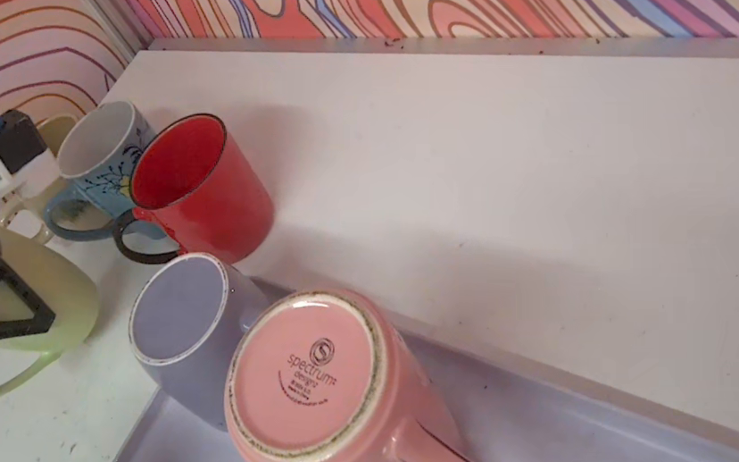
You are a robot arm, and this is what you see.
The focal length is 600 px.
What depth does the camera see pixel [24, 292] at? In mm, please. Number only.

391

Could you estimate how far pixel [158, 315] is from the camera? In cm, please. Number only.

35.6

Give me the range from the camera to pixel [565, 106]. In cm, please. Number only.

45.1

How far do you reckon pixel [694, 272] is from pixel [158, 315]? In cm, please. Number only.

30.6

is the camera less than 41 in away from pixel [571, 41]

Yes.

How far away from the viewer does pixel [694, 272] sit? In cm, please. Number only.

35.4

